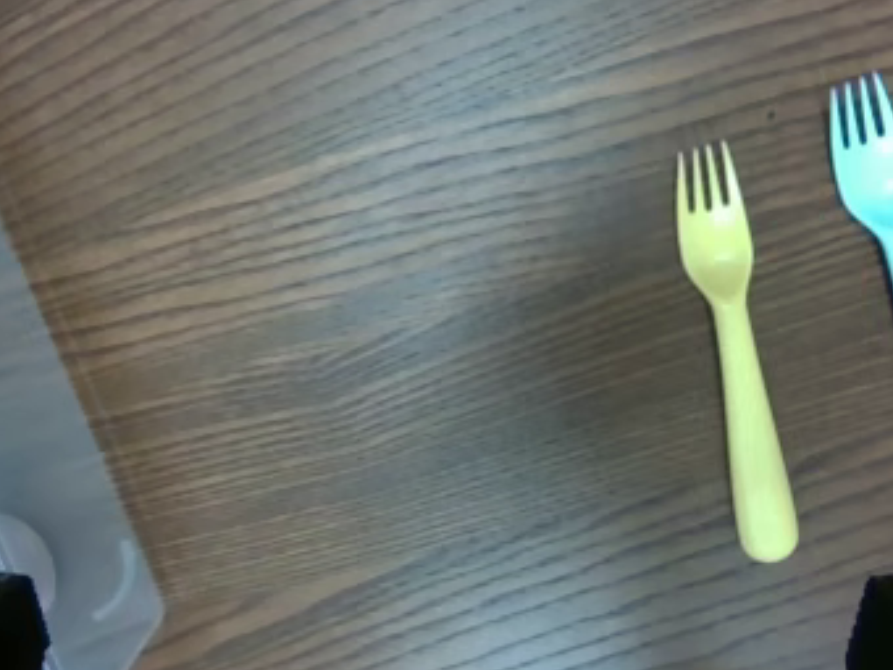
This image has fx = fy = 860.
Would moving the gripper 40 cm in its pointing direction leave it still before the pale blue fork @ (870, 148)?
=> no
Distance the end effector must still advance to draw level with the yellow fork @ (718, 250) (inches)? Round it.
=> 9 in more.
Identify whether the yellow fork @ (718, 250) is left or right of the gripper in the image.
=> Easy: right.
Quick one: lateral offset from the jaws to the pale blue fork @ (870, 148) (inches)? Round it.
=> 6 in right.
